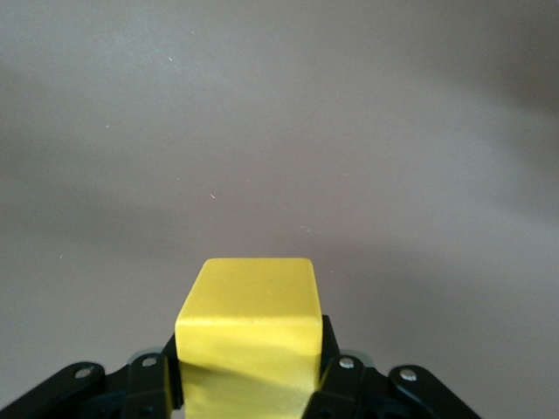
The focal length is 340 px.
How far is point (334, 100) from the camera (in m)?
0.34
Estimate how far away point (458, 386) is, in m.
0.39
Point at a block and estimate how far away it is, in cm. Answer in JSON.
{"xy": [249, 323], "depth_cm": 11.0}
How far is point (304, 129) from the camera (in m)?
0.35
